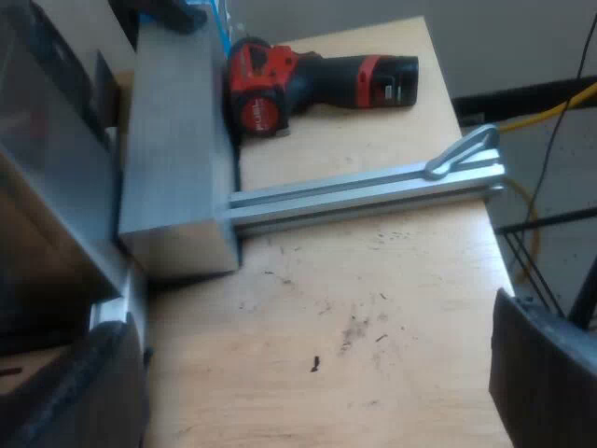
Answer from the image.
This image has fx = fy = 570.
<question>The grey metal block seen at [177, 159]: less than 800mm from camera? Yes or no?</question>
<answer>yes</answer>
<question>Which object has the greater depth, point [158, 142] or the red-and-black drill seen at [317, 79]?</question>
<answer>the red-and-black drill seen at [317, 79]</answer>
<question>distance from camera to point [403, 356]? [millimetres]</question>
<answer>roughly 443mm</answer>
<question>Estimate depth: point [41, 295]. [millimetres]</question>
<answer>roughly 431mm</answer>
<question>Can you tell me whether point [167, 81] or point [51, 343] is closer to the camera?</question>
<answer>point [51, 343]</answer>
